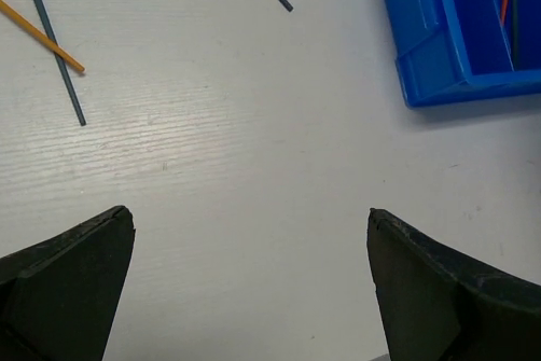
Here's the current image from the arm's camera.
[request] How far must I translate sideways so my jaws align with the dark stick seen at [41, 13]? Give it in mm. A rough figure will do. Format: JSON Count right as positive.
[reply] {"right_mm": -168}
[request] Which way should the end effector shift to line up with the orange chopstick seen at [9, 10], left or right? Format: JSON
[reply] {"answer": "left"}
